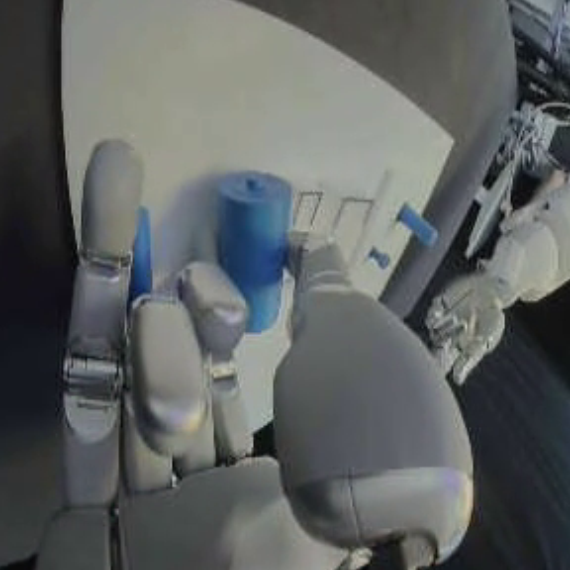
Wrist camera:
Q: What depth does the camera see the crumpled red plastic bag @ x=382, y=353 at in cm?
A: I can't find the crumpled red plastic bag in this picture.
Q: Locate a short blue cylinder and estimate the distance from the camera (cm).
A: x=254, y=240, 11.3 centimeters
Q: Need depth of the point at x=177, y=109 from the camera. In cm, please.
A: Approx. 8.5 centimeters
